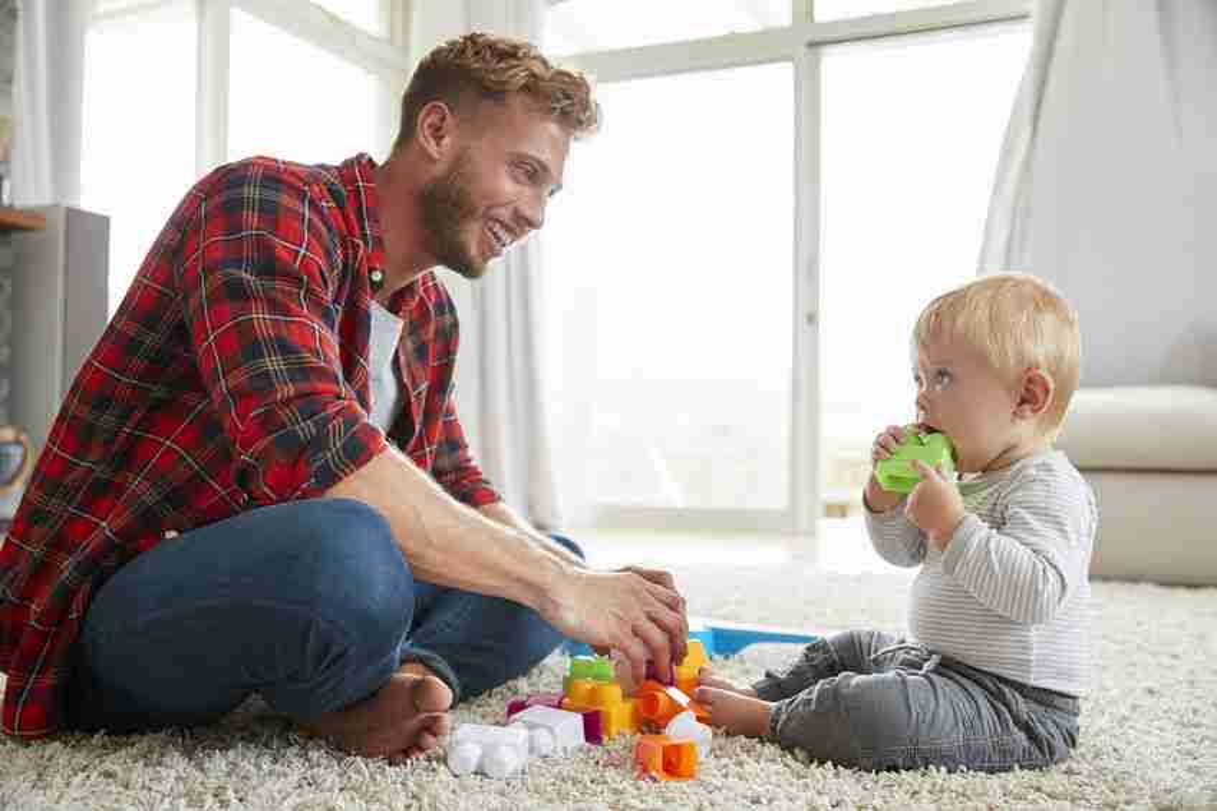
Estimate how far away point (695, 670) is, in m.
1.234
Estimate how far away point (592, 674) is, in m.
1.133
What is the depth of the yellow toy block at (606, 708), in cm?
109.9
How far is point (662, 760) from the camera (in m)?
0.948
